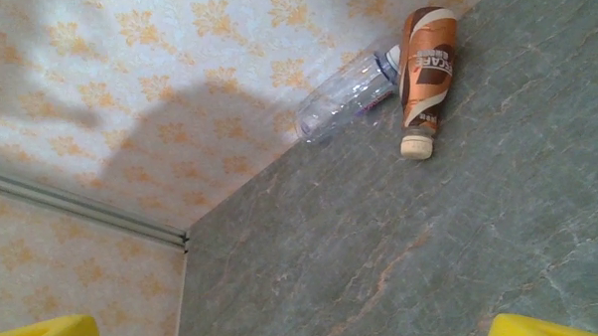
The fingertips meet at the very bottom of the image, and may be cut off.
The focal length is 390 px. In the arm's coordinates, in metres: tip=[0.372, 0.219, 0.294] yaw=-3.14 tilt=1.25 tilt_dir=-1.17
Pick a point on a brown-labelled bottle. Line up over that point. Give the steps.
Brown-labelled bottle: pixel (428, 67)
Going straight down, the gripper lands: below the picture
Gap right in the picture ≈ -0.034 m
Gap up in the picture ≈ 0.313 m
Picture right, in the arm's axes = (cos(yaw), sin(yaw)) = (cos(-3.14), sin(-3.14)) = (-1.000, -0.002)
Picture up, in the arm's axes = (-sin(yaw), cos(yaw)) = (0.002, -1.000)
Move = gap right × picture right + gap up × picture up = -0.034 × (-1.000, -0.002) + 0.313 × (0.002, -1.000) = (0.035, -0.313) m
New position = tip + move = (0.372, 0.219) + (0.035, -0.313) = (0.407, -0.094) m
Distance to move = √(0.035² + (-0.313)²) = 0.315 m
Lined up already (within 0.02 m)? 0.315 ≥ 0.02, so no
